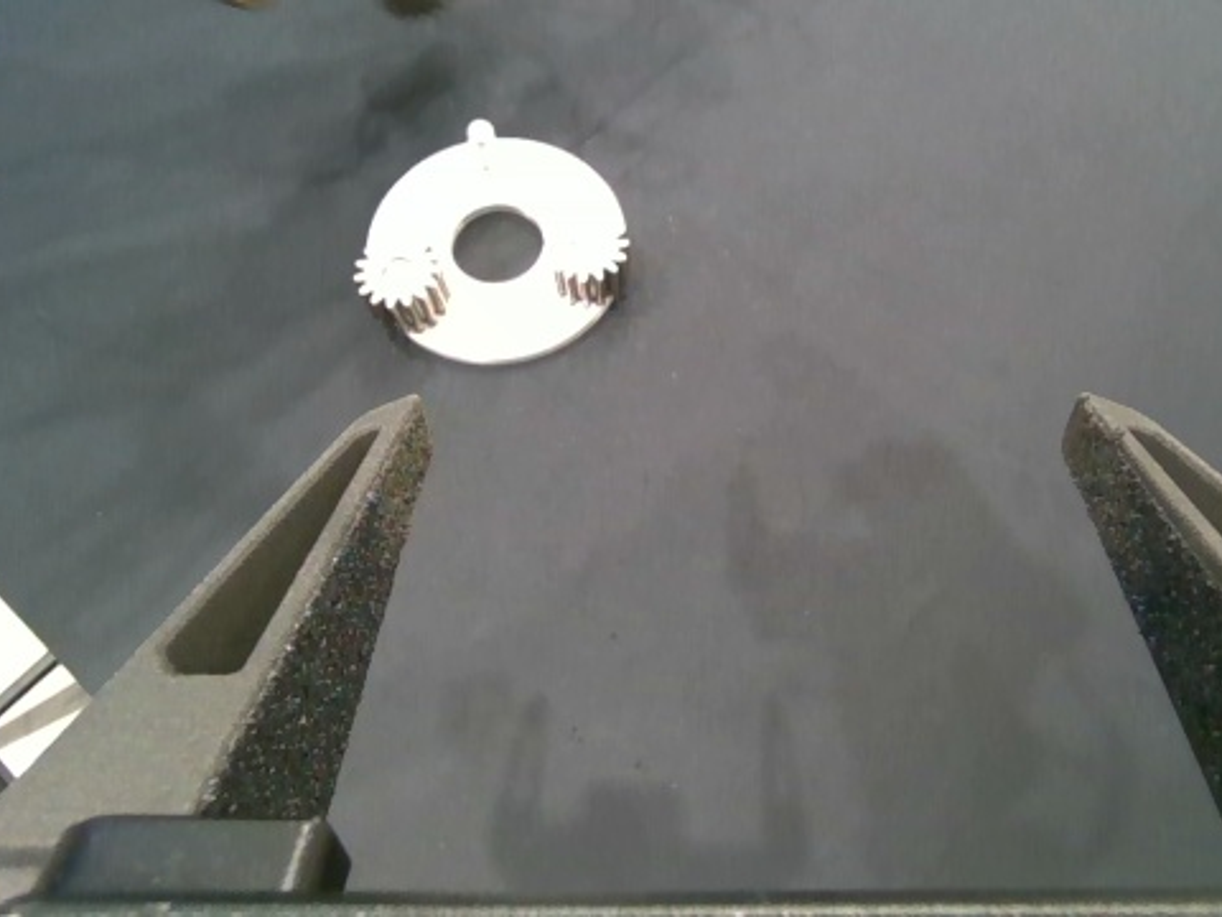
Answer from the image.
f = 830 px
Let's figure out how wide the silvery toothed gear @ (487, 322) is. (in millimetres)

The width of the silvery toothed gear @ (487, 322) is 139 millimetres.

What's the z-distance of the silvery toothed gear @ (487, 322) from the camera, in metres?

The silvery toothed gear @ (487, 322) appears at a camera distance of 0.426 metres.

